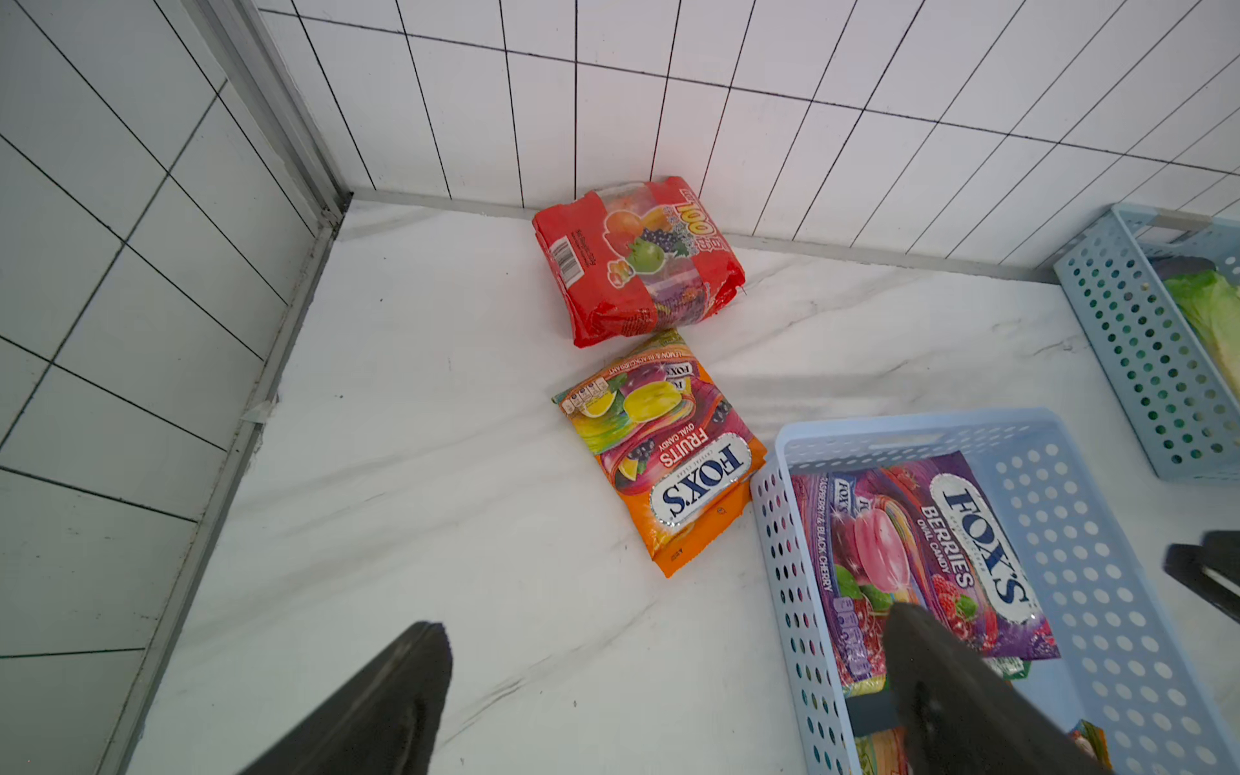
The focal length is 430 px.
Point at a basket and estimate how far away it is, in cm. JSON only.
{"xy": [1143, 367], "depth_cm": 45.3}
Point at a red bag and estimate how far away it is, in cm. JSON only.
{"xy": [643, 262], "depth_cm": 37.7}
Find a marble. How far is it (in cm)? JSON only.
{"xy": [423, 502], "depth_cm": 32.4}
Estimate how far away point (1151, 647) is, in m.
0.289
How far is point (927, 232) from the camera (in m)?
0.511
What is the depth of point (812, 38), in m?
0.346
